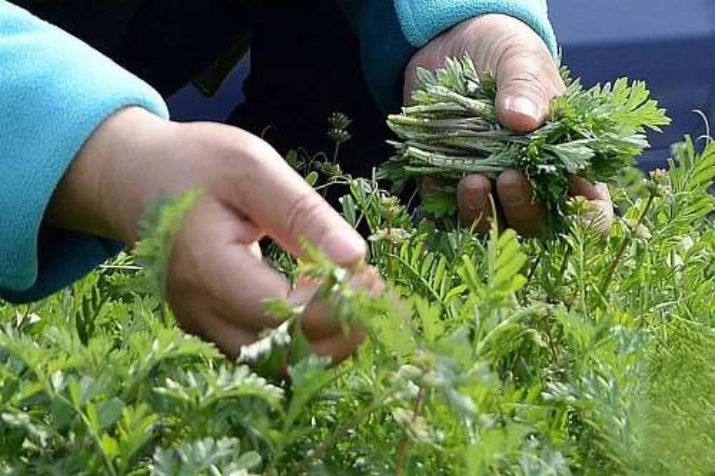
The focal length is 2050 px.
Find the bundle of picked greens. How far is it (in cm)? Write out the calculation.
Location: (492, 147)
Edges: (392, 142), (667, 122)
Size in pixels = √((667 − 392)² + (142 − 122)²) = 276 px
Physical size ≈ 13.0 cm
Distance from the camera = focal length × physical size ÷ size in pixels = 2050 × 13.0 ÷ 276 = 96.6 cm
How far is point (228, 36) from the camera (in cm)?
139.7
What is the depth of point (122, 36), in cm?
139.2
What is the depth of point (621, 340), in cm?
76.3
